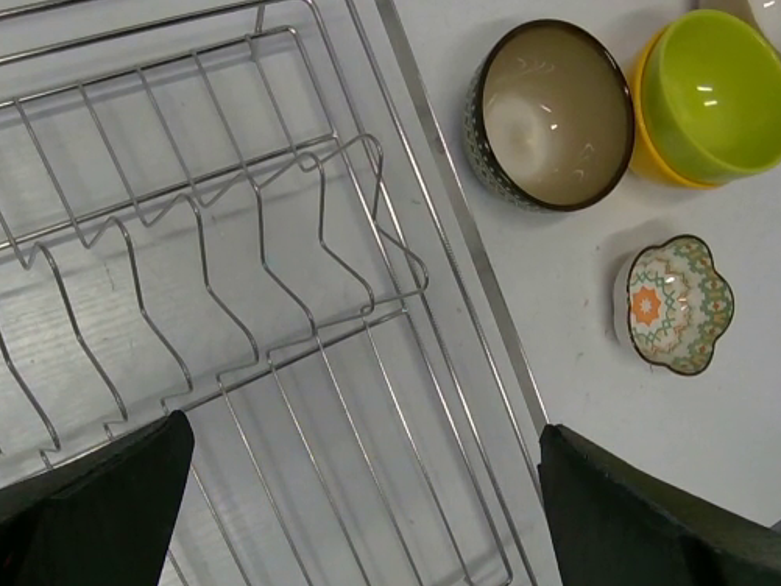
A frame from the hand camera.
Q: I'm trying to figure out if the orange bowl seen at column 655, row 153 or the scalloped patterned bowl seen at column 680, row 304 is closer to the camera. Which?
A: the orange bowl
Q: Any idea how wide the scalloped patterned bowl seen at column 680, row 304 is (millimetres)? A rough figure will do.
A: roughly 76 millimetres
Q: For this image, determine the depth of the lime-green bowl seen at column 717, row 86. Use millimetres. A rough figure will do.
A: roughly 419 millimetres
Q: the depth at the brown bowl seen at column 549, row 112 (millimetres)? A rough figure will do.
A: roughly 412 millimetres
